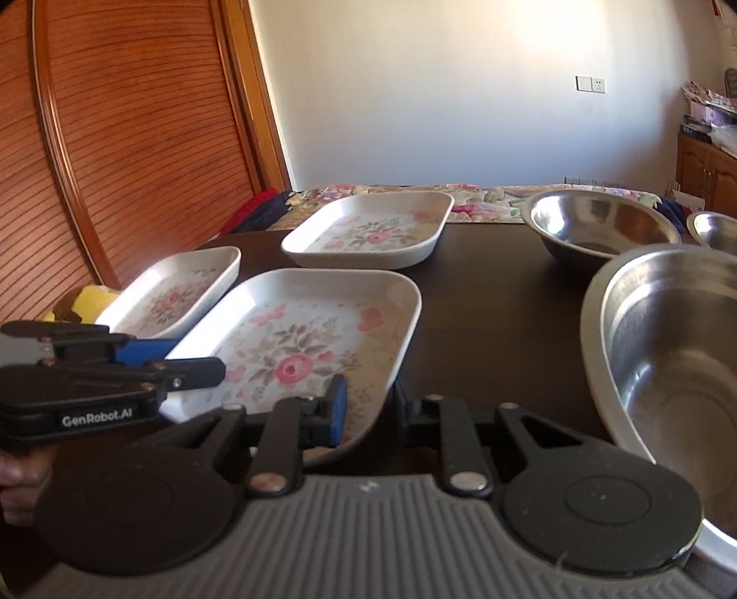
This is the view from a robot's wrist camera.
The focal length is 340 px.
<question>checking depth order, the wooden shutter door at <115, 138> or the surface at <644, 396> nearer the camera?
Options: the surface at <644, 396> | the wooden shutter door at <115, 138></question>
<answer>the surface at <644, 396></answer>
<question>how far the wooden shutter door at <115, 138> from the surface at <269, 497>
Options: 958 mm | 531 mm | 295 mm | 163 mm</question>
<answer>958 mm</answer>
<question>What is the distance between the camera and the surface at <367, 113>?
Options: 3697 mm | 1779 mm | 5330 mm | 2565 mm</question>
<answer>1779 mm</answer>
<question>camera to the surface at <360, 298> distance pls
Options: 206 mm | 128 mm</question>
<answer>206 mm</answer>
<question>What's the camera's distance to the surface at <305, 165>?
Options: 4454 mm | 996 mm | 2107 mm | 471 mm</question>
<answer>2107 mm</answer>
